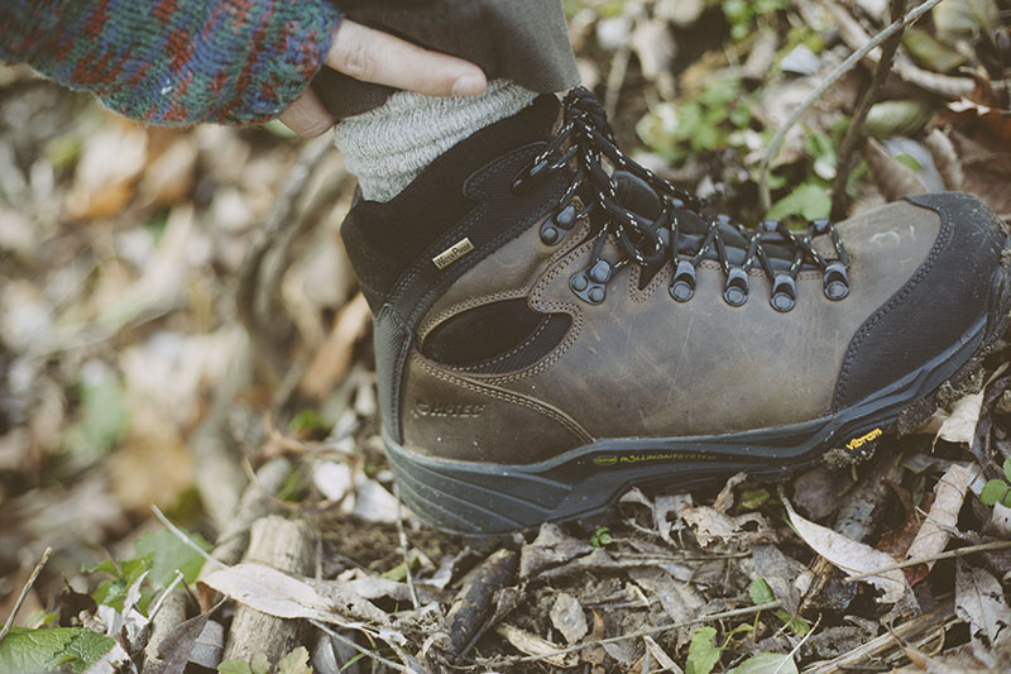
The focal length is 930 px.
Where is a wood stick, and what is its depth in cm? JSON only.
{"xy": [283, 558], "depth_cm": 46.2}
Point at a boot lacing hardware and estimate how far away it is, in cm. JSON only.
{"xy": [665, 229], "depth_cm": 42.1}
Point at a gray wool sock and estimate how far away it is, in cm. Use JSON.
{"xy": [417, 133], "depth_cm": 37.9}
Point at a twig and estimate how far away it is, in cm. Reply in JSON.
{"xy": [647, 631], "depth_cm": 39.6}
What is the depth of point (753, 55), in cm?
61.3
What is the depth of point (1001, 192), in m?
0.470
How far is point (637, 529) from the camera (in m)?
0.438
